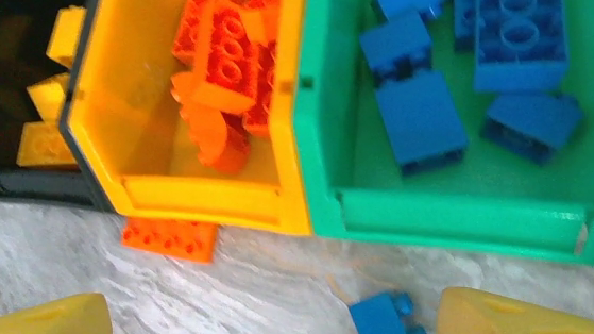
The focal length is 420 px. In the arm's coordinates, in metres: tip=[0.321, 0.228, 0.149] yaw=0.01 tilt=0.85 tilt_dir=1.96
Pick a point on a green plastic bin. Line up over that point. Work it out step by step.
Green plastic bin: at (491, 203)
Going straight down, the gripper lands at: (366, 302)
Offset right in the picture ≈ 0.054 m
Offset up in the picture ≈ 0.034 m
Picture right, in the arm's axes = (cos(yaw), sin(yaw)) = (cos(0.01), sin(0.01)) = (1.000, 0.010)
Picture up, in the arm's axes = (-sin(yaw), cos(yaw)) = (-0.010, 1.000)
Move = offset right · picture right + offset up · picture up = 0.054 · (1.000, 0.010) + 0.034 · (-0.010, 1.000) = (0.054, 0.035) m
Goal = tip + move = (0.321, 0.228) + (0.054, 0.035) = (0.375, 0.263) m
Length of the move = √(0.054² + 0.035²) = 0.064 m
Lined up before the move (within 0.02 m)? 0.064 ≥ 0.02, so no
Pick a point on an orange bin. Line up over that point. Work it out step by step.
Orange bin: at (126, 129)
Going straight down, the gripper lands at: (366, 302)
Offset right in the picture ≈ -0.122 m
Offset up in the picture ≈ 0.094 m
Picture right, in the arm's axes = (cos(yaw), sin(yaw)) = (cos(0.01), sin(0.01)) = (1.000, 0.010)
Picture up, in the arm's axes = (-sin(yaw), cos(yaw)) = (-0.010, 1.000)
Move = offset right · picture right + offset up · picture up = -0.122 · (1.000, 0.010) + 0.094 · (-0.010, 1.000) = (-0.123, 0.093) m
Goal = tip + move = (0.321, 0.228) + (-0.123, 0.093) = (0.198, 0.321) m
Length of the move = √((-0.123)² + 0.093²) = 0.154 m
Lined up before the move (within 0.02 m)? 0.154 ≥ 0.02, so no
